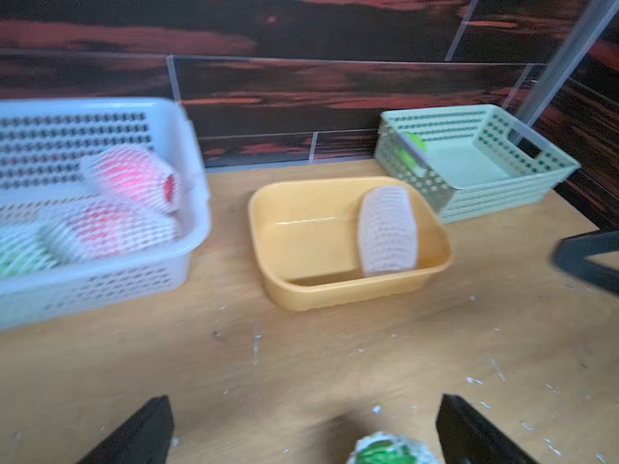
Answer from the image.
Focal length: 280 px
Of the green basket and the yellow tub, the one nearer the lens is the yellow tub.
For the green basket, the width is 315 millimetres.
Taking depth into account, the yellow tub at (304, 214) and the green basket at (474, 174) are 385 millimetres apart.
